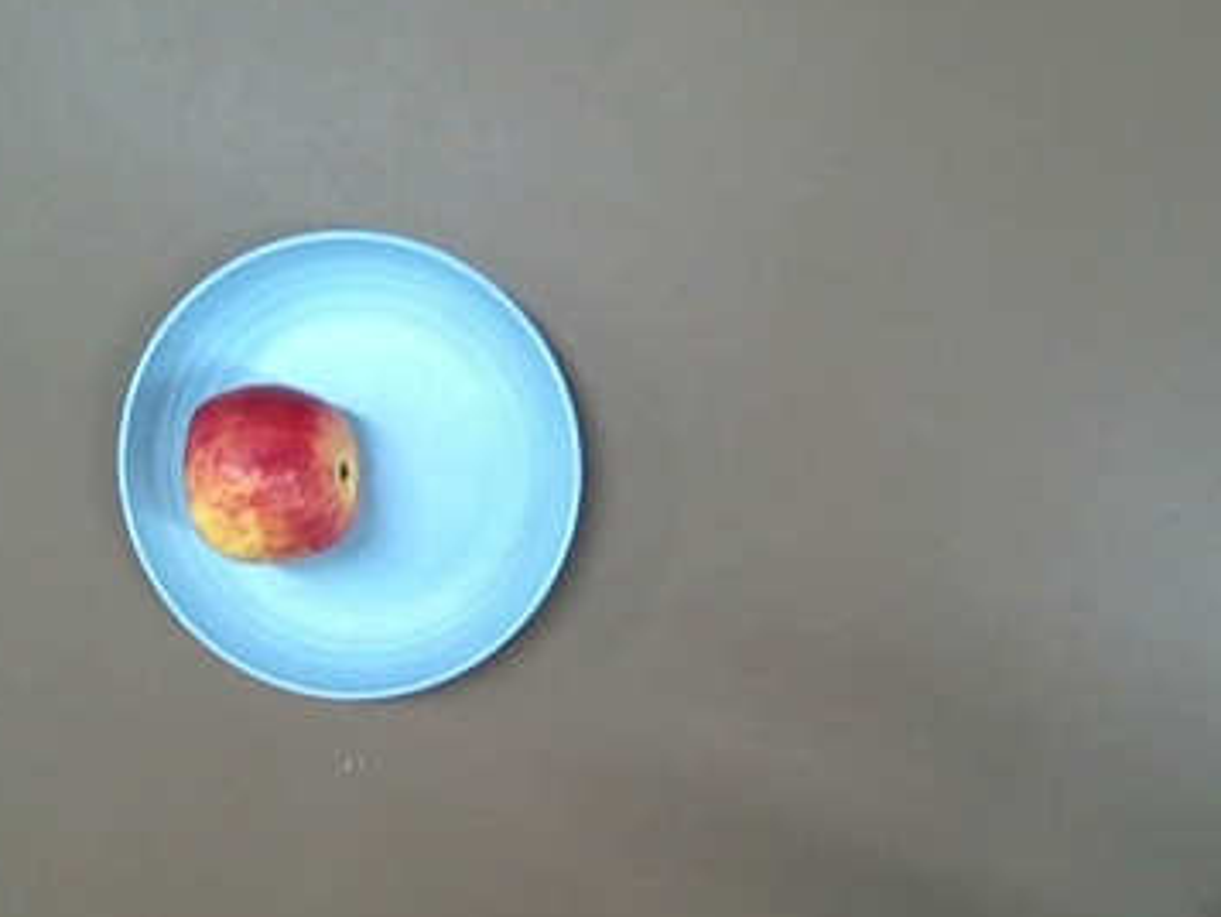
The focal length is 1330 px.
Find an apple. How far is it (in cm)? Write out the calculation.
Position in the image: (271, 453)
Opposite edges: (270, 384), (270, 562)
Span in pixels = 562 − 384 = 178 px
Real span ≈ 7.2 cm
Distance from the camera = focal length × real span / span in pixels = 1330 × 7.2 / 178 = 53.8 cm
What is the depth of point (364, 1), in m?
0.571
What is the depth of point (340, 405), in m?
0.583
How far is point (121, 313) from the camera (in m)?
0.592
